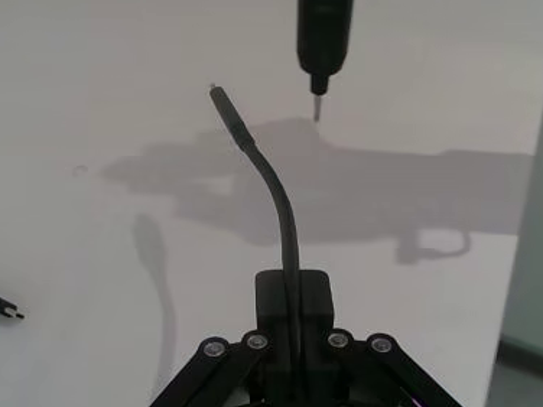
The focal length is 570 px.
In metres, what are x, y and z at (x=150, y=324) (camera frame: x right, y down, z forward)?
(-0.057, 0.057, 0.267)

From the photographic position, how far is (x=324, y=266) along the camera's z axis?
11.54 inches

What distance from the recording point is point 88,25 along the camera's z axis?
1.549ft

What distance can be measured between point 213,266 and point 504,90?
10.09 inches

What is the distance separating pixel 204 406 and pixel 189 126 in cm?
26.9

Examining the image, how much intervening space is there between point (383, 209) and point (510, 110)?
14.0cm

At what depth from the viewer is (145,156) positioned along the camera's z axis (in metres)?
0.353

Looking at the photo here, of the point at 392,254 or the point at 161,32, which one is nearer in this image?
the point at 392,254

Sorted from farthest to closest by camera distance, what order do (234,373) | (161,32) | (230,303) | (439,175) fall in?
1. (161,32)
2. (439,175)
3. (230,303)
4. (234,373)

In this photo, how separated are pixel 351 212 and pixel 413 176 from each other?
0.168ft

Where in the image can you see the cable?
[283, 207]

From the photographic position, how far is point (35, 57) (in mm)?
434

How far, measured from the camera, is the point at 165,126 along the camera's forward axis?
1.233 feet

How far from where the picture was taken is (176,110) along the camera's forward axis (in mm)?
390

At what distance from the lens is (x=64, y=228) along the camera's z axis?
308 millimetres

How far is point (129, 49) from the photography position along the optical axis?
44.5 centimetres

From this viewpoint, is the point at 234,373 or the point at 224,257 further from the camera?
the point at 224,257

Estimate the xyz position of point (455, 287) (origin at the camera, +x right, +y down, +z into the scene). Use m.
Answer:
(0.093, 0.043, 0.284)
